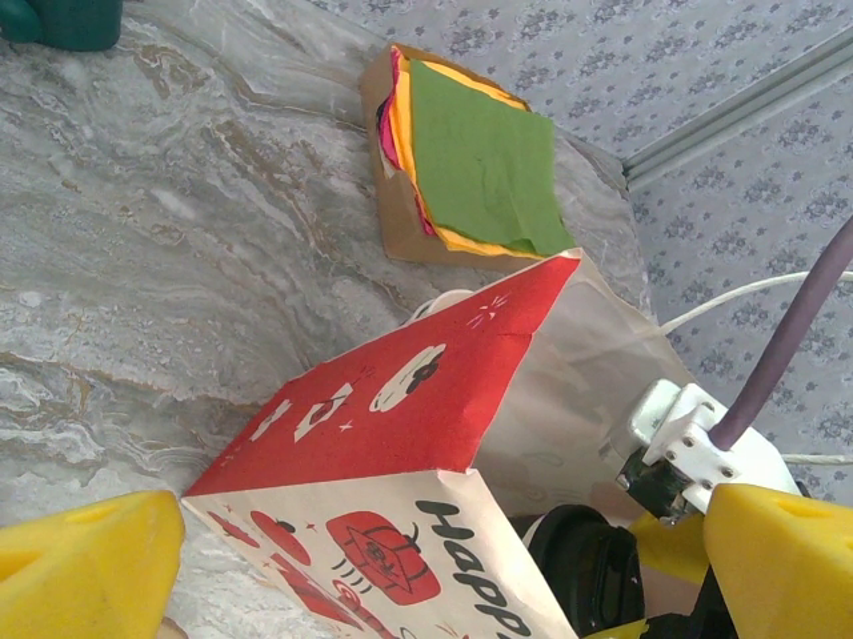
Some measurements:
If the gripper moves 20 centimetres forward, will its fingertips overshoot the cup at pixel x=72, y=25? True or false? false
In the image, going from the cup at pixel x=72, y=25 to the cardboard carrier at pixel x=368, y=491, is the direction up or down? down
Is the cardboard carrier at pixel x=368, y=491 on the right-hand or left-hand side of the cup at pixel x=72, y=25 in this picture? right
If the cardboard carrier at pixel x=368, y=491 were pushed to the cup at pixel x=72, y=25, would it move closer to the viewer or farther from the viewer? farther
